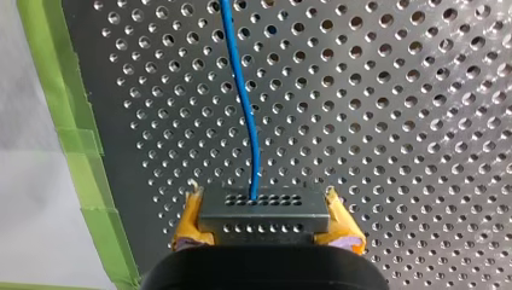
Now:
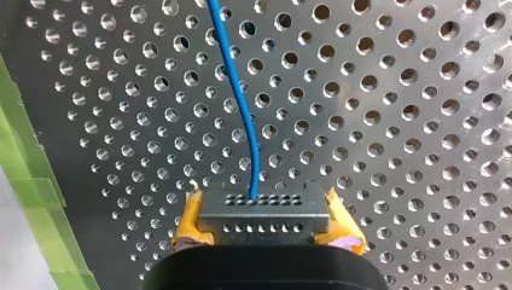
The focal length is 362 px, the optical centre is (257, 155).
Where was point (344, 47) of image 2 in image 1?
[340, 51]
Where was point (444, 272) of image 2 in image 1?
[395, 223]
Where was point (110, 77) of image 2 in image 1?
[156, 55]
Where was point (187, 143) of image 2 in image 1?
[212, 111]
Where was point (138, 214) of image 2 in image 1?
[163, 165]
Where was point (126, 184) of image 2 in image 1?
[157, 140]
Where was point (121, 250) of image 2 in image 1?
[145, 193]
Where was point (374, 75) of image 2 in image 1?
[359, 73]
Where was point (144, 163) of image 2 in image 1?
[174, 124]
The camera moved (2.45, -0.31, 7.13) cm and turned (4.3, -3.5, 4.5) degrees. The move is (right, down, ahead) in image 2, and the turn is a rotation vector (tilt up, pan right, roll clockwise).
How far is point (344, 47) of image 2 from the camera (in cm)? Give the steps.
Same point in image 1: (340, 51)
Lens distortion: small
Corrected for the turn = (340, 51) rotated by (-4.3, 3.5, -4.5) degrees = (354, 72)
Shift in y = 72 - 47 = 25 px
Pixels from centre = 72 - 155 = -83 px
Depth = (focal length * move down - pixels from centre * move ahead) / shift = (362 * (-0.31) - (-83) * 7.13) / 25 = (-112.22 - (-591.79)) / 25 = 479.57 / 25 = 19.2 cm
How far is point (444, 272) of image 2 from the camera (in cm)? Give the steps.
Same point in image 1: (395, 223)
Lens distortion: small
Corrected for the turn = (395, 223) rotated by (-4.3, 3.5, -4.5) degrees = (430, 241)
Shift in y = 241 - 272 = -31 px
Pixels from centre = 241 - 155 = 86 px
Depth = (focal length * move down - pixels from centre * move ahead) / shift = (362 * (-0.31) - 86 * 7.13) / (-31) = (-112.22 - 613.18) / (-31) = -725.4 / (-31) = 23.4 cm
